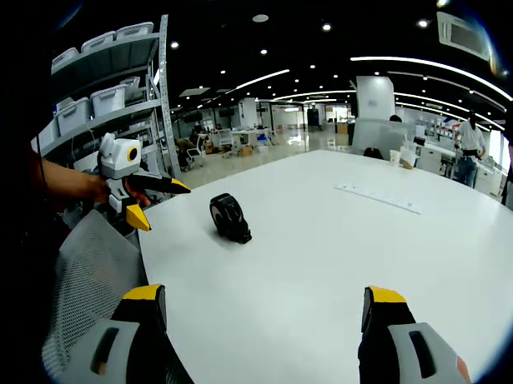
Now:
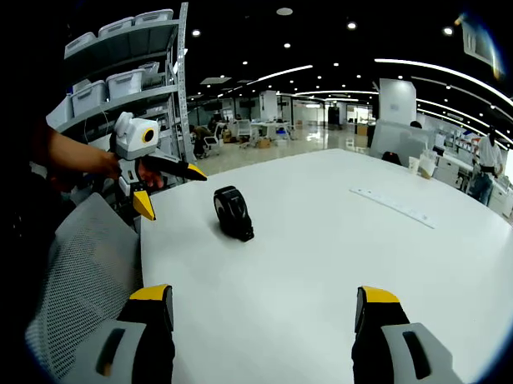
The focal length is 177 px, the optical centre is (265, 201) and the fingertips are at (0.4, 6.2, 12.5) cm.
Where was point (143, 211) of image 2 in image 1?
[138, 224]
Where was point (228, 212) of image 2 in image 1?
[226, 218]
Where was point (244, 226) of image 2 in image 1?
[242, 230]
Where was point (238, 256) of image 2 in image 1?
[237, 259]
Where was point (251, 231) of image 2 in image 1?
[248, 234]
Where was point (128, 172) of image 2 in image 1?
[118, 189]
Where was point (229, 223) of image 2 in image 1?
[227, 228]
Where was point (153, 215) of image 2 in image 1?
[149, 226]
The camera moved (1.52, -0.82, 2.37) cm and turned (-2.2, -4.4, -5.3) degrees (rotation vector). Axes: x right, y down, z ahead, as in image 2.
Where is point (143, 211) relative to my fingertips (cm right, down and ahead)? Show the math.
In image 1: (138, 224)
Lens distortion: too large to triangulate
Estimated depth ≈ 20.4 cm
Right of the camera ≈ -17.0 cm
Down from the camera ≈ 1.3 cm
Offset = (right, down, depth) − fingertips = (-17.0, 1.3, 20.4) − (0.4, 6.2, 12.5) = (-17.4, -4.9, 7.9) cm
Between the fingers? no
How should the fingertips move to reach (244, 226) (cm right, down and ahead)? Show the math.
In image 1: (242, 230)
Lens distortion: too large to triangulate
Estimated depth ≈ 32.9 cm
Right of the camera = (x − centre x) × depth / focal length = (244 − 265) × 32.9 / 177 = -3.9 cm
Down from the camera = (y − centre y) × depth / focal length = (226 − 201) × 32.9 / 177 = 4.6 cm
Offset = (right, down, depth) − fingertips = (-3.9, 4.6, 32.9) − (0.4, 6.2, 12.5) = (-4.3, -1.6, 20.4) cm
Between the fingers? no
